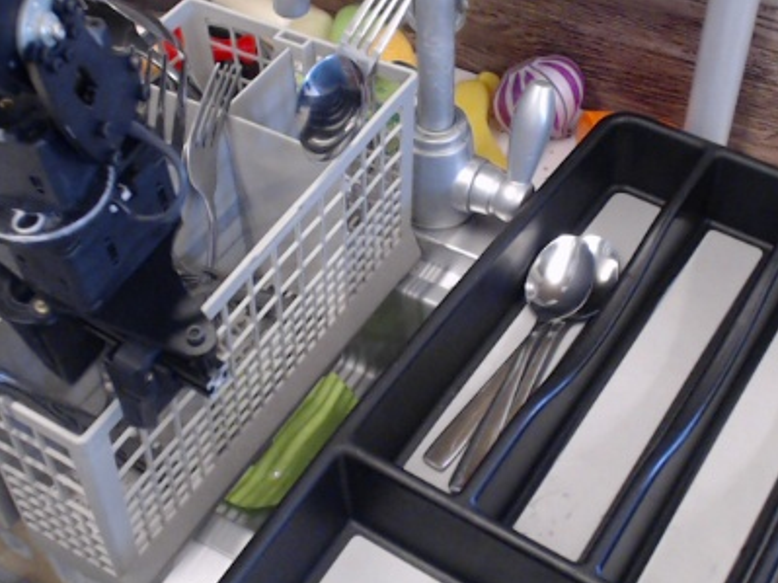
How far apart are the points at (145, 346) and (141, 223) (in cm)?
3.9
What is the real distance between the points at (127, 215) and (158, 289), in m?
0.027
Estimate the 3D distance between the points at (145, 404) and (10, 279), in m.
0.060
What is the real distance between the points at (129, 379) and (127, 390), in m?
0.012
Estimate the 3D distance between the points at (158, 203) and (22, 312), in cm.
6.2
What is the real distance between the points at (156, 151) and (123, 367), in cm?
6.9
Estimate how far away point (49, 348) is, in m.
0.408
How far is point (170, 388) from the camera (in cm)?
41.1
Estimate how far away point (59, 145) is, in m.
0.309
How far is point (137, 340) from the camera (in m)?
0.369
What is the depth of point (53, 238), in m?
0.324
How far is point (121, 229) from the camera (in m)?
0.354
